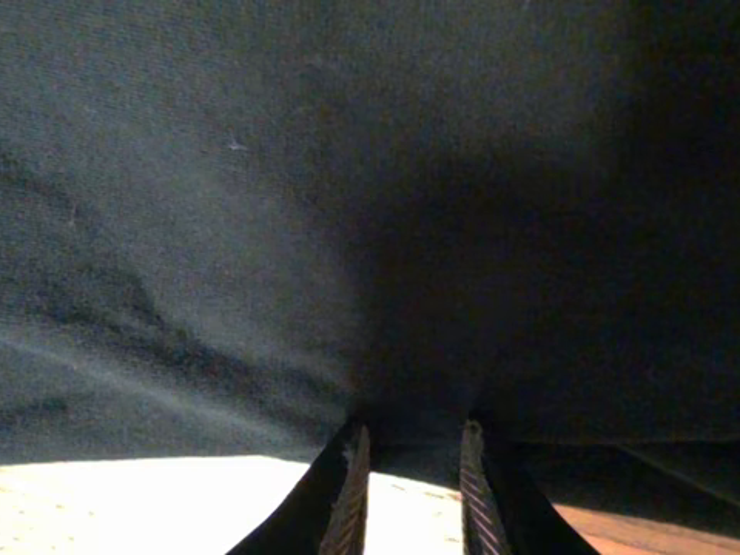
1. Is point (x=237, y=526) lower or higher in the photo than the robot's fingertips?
Point (x=237, y=526) is lower in the photo.
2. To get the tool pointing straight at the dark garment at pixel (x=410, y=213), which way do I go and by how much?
0.0 centimetres left and 4.7 centimetres up in the gripper frame.
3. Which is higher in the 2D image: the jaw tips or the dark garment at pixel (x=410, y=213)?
The dark garment at pixel (x=410, y=213) is higher in the 2D image.
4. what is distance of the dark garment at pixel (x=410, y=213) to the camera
Its depth is about 8.1 centimetres.
